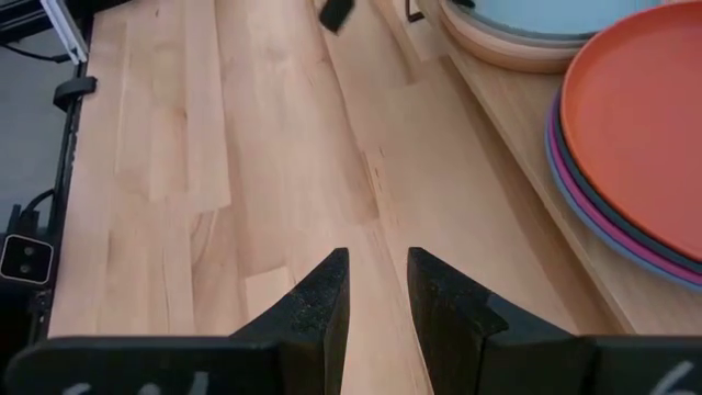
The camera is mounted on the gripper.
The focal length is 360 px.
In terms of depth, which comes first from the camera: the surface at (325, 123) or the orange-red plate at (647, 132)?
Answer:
orange-red plate at (647, 132)
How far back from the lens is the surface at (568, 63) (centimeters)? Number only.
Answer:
28.5
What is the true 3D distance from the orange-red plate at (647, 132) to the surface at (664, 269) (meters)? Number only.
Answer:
0.097
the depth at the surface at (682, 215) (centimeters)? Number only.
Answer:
19.6
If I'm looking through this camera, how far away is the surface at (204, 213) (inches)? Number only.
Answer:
14.3
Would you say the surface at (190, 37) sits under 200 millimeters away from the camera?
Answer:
No.
